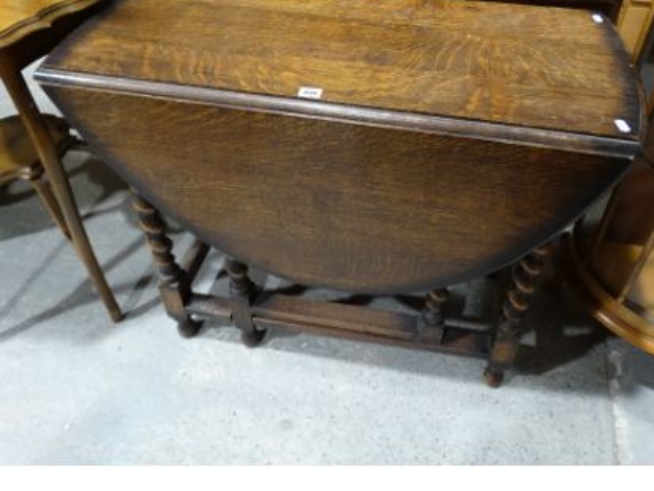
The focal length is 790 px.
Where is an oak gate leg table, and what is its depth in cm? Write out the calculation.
Pixel: (349, 144)
Edges: (51, 97), (620, 172)
Size in the image = sqrt((620 - 51)**2 + (172 - 97)**2) = 574 px
True size ~ 99.0 cm
Distance = focal length * true size / size in the image = 790 * 99.0 / 574 = 136.3 cm
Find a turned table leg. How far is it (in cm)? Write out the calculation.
Pixel: (166, 267)
Edges: (133, 190), (190, 337)
Size in the image = sqrt((190 - 133)**2 + (337 - 190)**2) = 158 px
True size ~ 33.3 cm
Distance = focal length * true size / size in the image = 790 * 33.3 / 158 = 166.5 cm
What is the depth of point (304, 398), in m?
1.677
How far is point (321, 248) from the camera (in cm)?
145.8
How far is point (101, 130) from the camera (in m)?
1.370
